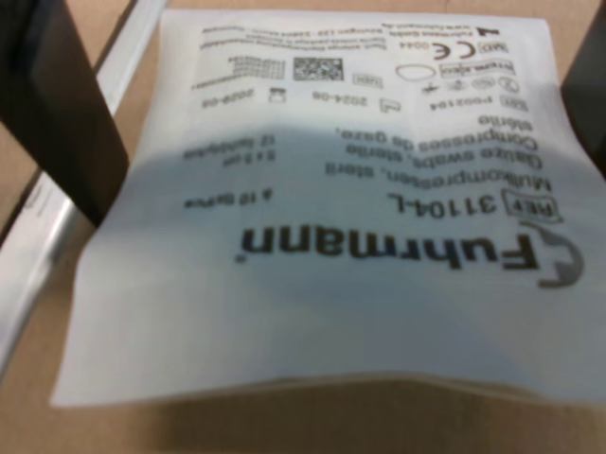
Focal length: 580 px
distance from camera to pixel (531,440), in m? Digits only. 0.095
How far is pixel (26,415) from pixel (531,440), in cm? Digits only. 7.9
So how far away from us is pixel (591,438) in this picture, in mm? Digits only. 95
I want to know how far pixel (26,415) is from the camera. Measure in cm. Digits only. 9.0
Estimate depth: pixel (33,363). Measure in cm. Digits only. 9.5
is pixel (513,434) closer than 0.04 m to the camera nope
